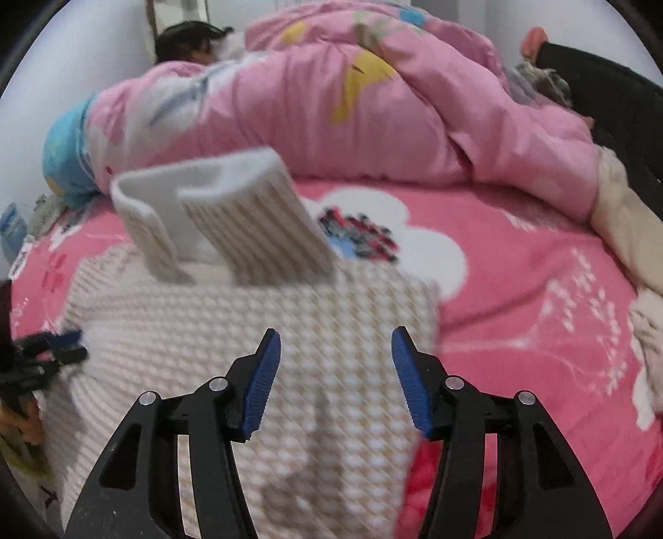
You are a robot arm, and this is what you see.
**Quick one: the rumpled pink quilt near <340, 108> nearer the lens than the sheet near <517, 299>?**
Nope

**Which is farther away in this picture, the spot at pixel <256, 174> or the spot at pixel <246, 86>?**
The spot at pixel <246, 86>

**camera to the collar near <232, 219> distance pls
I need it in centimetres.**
About 15.9 cm

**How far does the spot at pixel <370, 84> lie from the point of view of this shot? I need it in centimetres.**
About 21.4 cm

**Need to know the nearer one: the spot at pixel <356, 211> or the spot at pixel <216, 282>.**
The spot at pixel <216, 282>

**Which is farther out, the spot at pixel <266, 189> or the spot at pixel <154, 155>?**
The spot at pixel <154, 155>

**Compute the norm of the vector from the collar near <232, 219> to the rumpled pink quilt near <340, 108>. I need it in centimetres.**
About 17.2 cm

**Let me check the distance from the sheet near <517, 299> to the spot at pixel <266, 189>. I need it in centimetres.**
About 20.9 cm

